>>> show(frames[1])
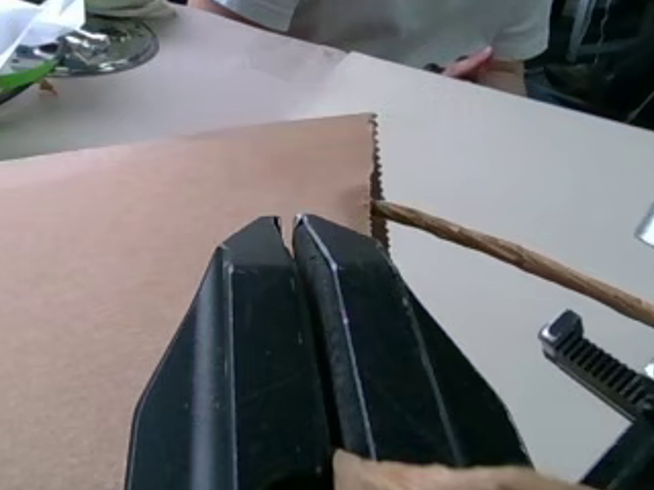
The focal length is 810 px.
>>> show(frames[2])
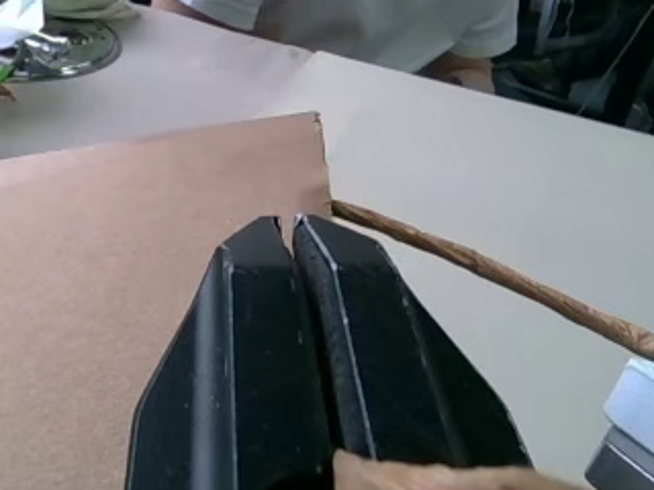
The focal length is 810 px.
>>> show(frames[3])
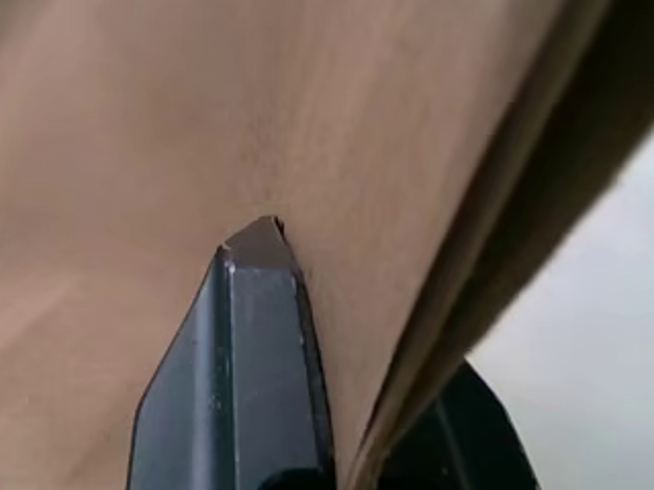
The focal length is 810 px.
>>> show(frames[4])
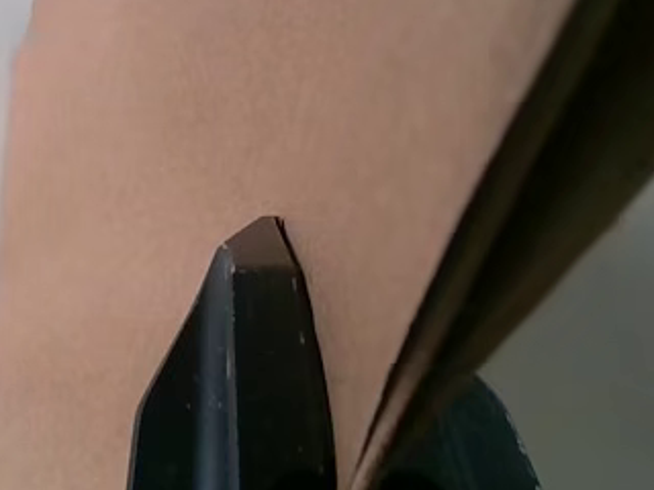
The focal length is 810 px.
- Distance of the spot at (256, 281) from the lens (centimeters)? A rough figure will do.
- Roughly 8 centimeters.
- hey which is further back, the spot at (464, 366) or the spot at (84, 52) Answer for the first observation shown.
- The more distant is the spot at (84, 52).
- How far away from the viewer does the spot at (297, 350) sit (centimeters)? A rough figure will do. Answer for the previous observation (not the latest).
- 7 centimeters, roughly.
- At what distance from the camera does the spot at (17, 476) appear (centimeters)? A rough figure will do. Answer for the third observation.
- Approximately 11 centimeters.
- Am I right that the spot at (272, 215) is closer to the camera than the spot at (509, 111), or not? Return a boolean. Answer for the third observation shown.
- false
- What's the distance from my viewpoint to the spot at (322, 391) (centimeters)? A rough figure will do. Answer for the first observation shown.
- It's roughly 7 centimeters from the lens.
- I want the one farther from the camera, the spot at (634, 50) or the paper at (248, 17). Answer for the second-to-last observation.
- Farther: the paper at (248, 17)
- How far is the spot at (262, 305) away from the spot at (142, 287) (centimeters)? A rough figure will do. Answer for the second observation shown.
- 6 centimeters or so.
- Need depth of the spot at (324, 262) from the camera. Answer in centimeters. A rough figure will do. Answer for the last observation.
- 8 centimeters, roughly.
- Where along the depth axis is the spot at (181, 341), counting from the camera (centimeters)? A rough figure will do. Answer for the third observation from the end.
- Roughly 7 centimeters.
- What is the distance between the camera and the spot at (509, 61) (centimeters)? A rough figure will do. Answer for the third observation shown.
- It's roughly 6 centimeters from the lens.
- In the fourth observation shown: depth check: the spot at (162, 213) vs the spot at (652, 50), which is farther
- The spot at (162, 213) is deeper.
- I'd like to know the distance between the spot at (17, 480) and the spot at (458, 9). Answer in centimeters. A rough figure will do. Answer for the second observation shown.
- Approximately 95 centimeters.
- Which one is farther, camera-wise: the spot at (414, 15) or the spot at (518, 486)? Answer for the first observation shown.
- I'd go with the spot at (414, 15).
